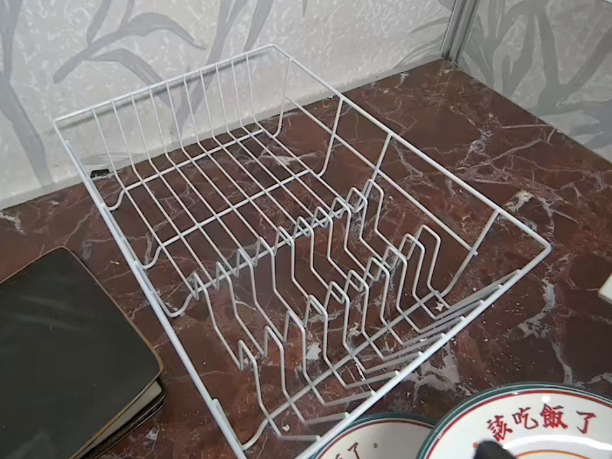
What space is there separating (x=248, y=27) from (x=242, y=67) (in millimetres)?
58

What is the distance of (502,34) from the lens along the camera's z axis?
2.801ft

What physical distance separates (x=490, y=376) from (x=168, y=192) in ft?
1.444

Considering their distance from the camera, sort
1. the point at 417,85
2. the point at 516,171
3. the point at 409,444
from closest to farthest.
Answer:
the point at 409,444, the point at 516,171, the point at 417,85

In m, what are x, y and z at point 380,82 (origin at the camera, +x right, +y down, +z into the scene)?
(0.133, -0.257, 0.815)

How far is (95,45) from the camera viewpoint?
527 millimetres

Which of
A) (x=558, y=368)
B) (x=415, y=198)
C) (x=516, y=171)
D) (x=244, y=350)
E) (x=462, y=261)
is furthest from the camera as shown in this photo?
(x=516, y=171)

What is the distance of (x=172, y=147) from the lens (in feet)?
2.174

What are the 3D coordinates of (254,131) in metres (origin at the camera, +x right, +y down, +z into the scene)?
(-0.088, -0.149, 0.690)

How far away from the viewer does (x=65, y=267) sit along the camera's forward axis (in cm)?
43.6

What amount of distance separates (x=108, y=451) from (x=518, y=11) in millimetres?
902

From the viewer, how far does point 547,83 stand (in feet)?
2.696

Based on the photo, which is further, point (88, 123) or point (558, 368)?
point (88, 123)

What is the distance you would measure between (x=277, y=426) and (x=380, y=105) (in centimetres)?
54.3

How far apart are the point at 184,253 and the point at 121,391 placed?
0.190m

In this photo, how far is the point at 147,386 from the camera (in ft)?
1.198

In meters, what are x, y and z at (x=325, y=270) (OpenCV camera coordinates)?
(0.020, 0.046, 0.523)

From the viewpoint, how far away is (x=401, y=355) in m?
0.463

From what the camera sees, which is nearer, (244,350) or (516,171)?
(244,350)

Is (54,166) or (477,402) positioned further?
(54,166)

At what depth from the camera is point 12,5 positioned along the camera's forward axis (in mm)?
449

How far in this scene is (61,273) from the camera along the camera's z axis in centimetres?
43.3

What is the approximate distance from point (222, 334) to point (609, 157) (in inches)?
28.16
